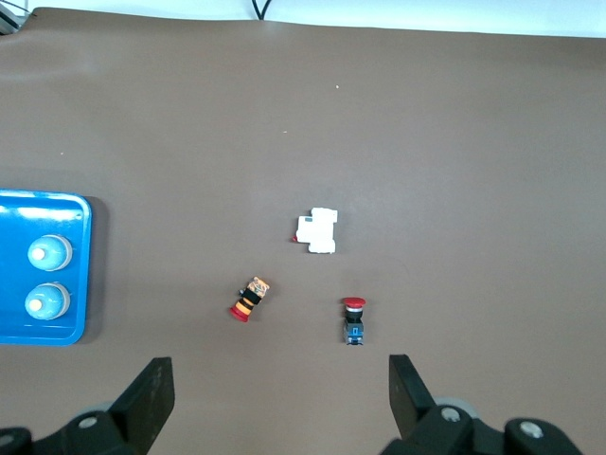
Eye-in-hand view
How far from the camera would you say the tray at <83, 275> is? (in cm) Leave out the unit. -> 62.4
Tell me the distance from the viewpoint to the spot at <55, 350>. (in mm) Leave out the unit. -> 653
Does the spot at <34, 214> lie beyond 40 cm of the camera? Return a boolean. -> true
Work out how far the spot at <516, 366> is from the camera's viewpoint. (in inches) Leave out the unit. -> 26.7
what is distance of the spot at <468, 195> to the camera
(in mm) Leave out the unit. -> 679
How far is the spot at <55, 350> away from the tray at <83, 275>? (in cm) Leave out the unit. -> 15.8
